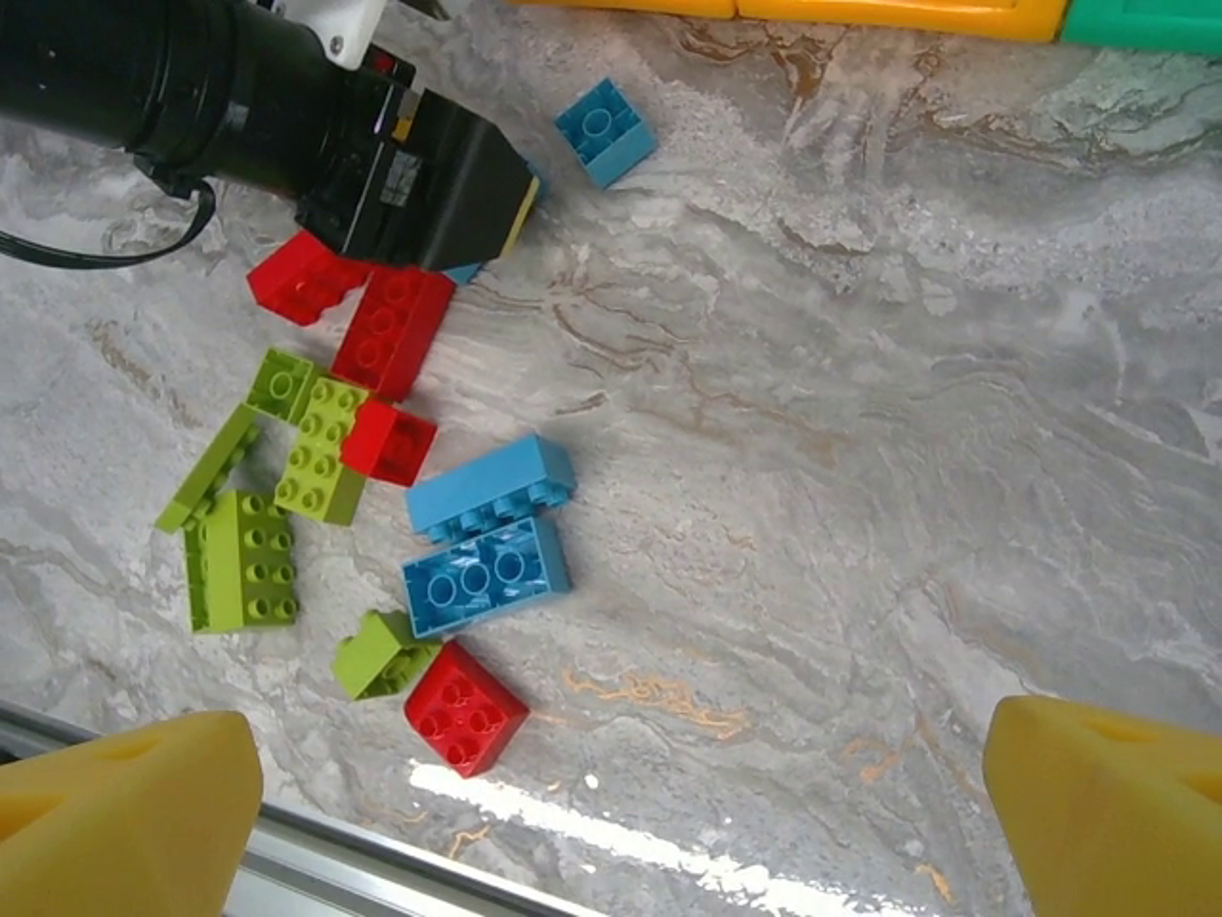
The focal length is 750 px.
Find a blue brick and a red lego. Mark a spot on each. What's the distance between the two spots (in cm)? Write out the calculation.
Blue brick: at (503, 572), depth ≈ 30.1 cm
Red lego: at (461, 707), depth ≈ 29.8 cm
Gap in the image plane ≈ 5.6 cm
Depth gap = 30.1 - 29.8 = 0.3 cm
Total distance = √(gap in the image plane² + depth gap²) = √(5.6² + 0.3²) = 5.6 cm
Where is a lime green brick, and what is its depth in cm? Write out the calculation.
Position in the image: (379, 660)
Opposite edges: (350, 694), (410, 624)
Size in pixels = √((410 - 350)² + (694 - 624)²) = 92 px
True size ≈ 3.5 cm
Depth = focal length · true size / size in pixels = 750 · 3.5 / 92 = 28.5 cm
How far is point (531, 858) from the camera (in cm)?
29.4
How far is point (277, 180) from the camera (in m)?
0.252
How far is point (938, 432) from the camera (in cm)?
27.4
